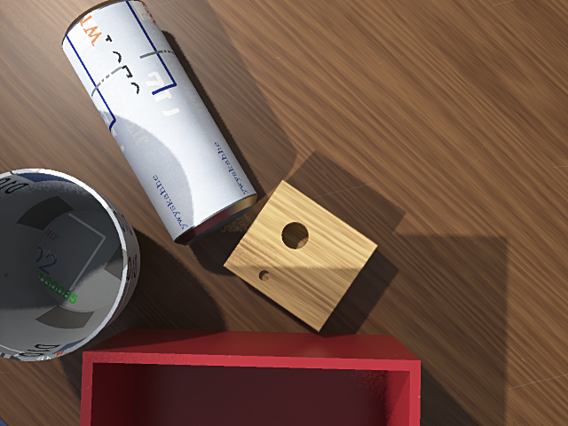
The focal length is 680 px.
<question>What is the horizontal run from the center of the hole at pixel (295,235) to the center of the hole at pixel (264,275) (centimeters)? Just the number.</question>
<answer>3</answer>
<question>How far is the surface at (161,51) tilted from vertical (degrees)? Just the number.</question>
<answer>37</answer>
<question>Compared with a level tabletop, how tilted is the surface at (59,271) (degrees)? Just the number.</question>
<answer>0</answer>
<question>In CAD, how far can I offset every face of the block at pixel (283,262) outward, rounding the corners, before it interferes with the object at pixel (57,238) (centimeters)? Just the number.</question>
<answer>4</answer>
